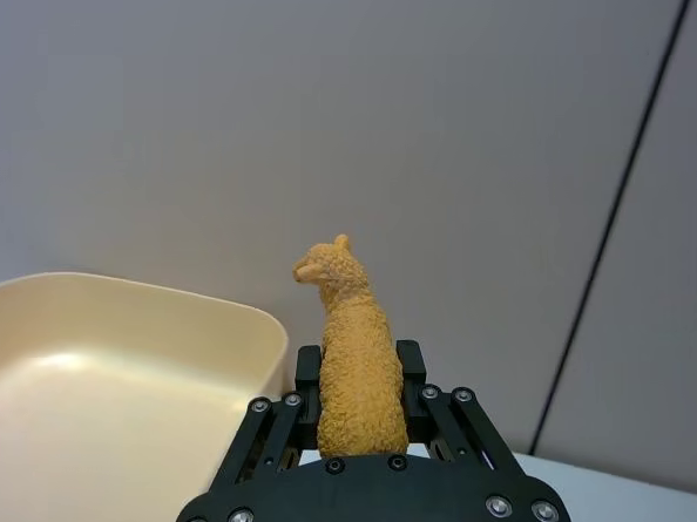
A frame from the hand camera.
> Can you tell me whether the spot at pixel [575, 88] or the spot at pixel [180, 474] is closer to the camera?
the spot at pixel [575, 88]
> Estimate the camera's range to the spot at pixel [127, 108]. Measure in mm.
318mm
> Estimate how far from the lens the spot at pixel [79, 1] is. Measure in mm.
295mm
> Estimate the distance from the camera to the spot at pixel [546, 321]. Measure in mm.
307mm
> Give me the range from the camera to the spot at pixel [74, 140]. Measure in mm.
340mm
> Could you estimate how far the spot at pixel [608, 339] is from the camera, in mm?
300mm
